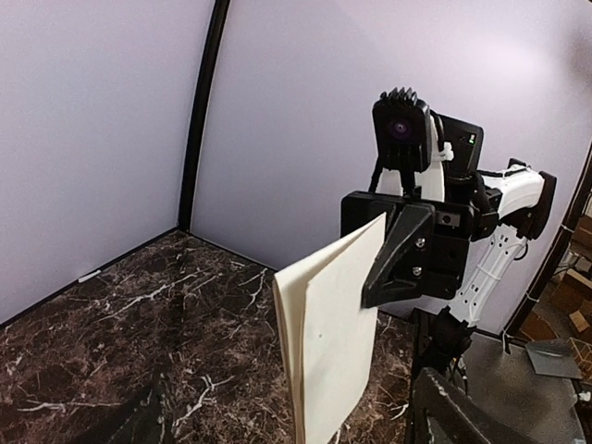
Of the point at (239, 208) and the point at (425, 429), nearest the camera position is the point at (425, 429).
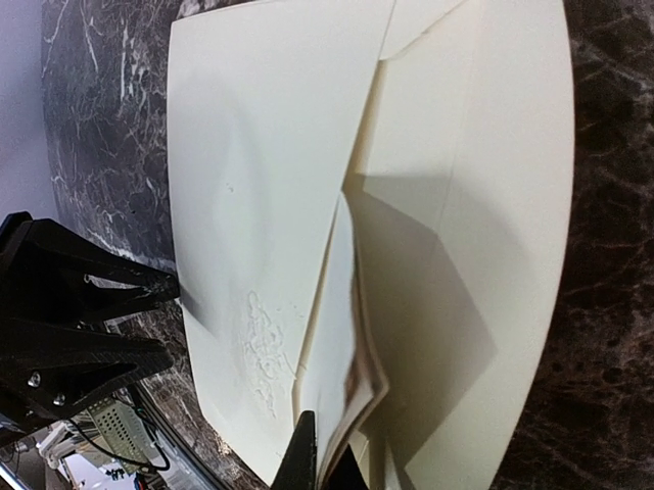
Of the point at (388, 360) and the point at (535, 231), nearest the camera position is the point at (535, 231).
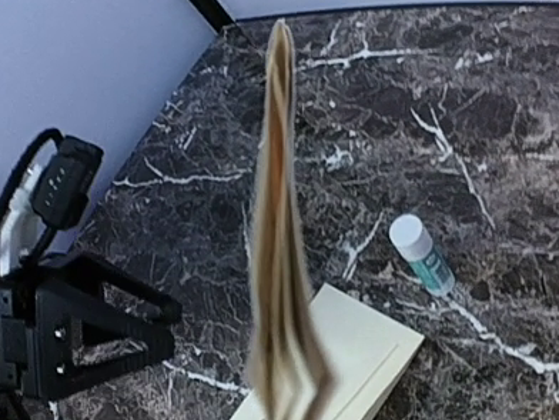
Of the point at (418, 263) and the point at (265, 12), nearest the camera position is the point at (418, 263).
